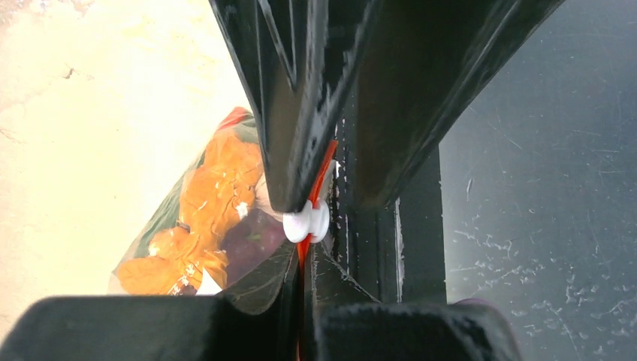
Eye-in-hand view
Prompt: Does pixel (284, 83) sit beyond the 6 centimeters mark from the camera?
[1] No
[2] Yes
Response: 2

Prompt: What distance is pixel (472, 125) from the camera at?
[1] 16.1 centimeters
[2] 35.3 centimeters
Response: 2

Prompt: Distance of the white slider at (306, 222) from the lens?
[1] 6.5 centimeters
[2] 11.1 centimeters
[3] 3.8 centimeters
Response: 2

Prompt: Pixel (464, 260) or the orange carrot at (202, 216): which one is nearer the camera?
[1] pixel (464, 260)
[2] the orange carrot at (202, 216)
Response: 2

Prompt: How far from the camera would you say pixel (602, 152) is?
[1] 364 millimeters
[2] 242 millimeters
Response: 1

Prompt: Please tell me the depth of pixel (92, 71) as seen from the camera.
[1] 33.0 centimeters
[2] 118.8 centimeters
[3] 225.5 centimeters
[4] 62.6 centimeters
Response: 1

